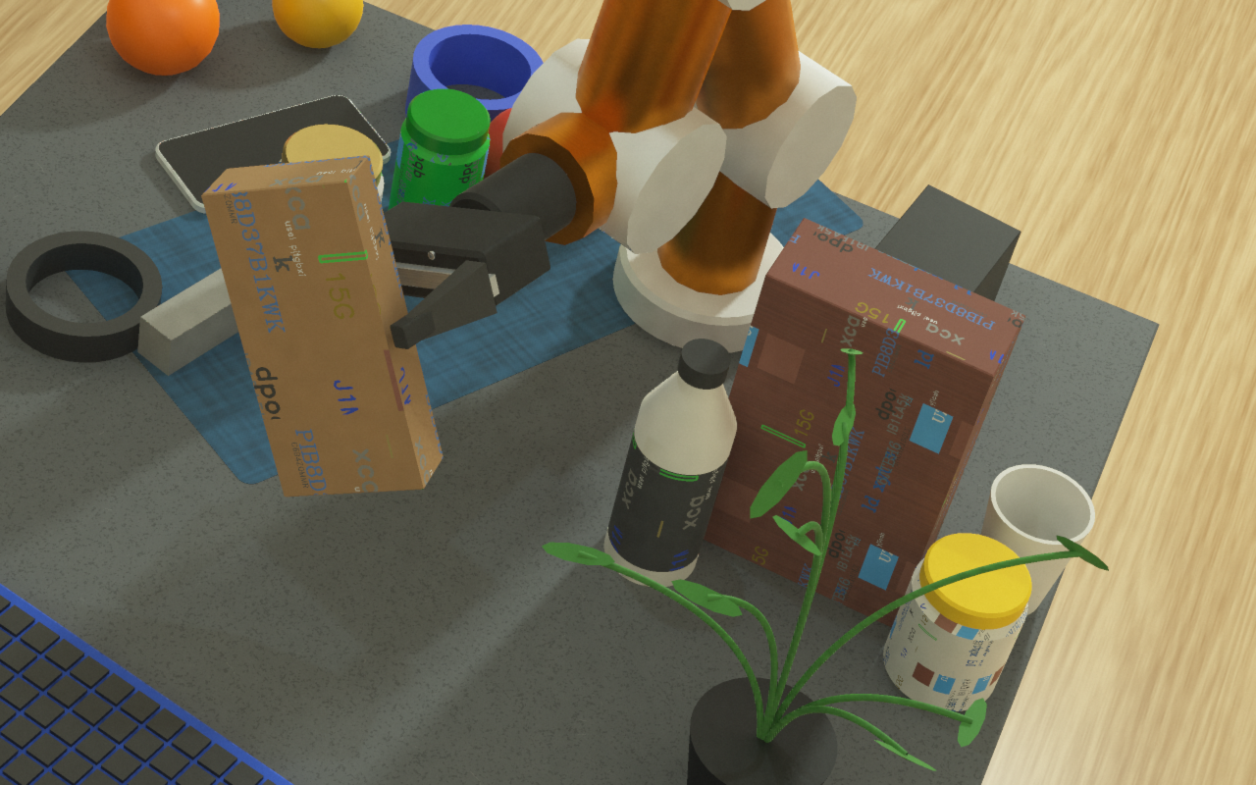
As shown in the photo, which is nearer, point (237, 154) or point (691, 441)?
point (691, 441)

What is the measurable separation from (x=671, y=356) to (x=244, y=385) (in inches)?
11.71

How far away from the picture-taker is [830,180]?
3.001m

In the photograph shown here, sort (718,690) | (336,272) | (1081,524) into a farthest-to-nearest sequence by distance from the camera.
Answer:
1. (1081,524)
2. (718,690)
3. (336,272)

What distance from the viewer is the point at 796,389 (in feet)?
5.186

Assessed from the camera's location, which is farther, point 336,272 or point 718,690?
point 718,690

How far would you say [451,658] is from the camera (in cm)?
158.8

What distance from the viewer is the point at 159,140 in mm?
1870

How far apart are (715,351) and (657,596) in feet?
0.598

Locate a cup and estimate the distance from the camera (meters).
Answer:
(1037, 518), 1.700 meters

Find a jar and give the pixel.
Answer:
(441,148)

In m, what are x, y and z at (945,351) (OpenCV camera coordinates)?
(0.184, -0.024, 1.517)

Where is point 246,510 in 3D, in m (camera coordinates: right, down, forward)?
(-0.239, 0.074, 1.641)

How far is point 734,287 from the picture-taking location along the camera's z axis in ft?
5.943

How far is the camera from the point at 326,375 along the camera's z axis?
1.445 meters

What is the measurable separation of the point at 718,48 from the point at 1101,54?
176.8 cm

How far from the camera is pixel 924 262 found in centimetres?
182.0

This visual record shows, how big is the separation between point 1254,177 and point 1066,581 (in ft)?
2.507

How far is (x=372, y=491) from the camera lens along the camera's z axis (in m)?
1.473
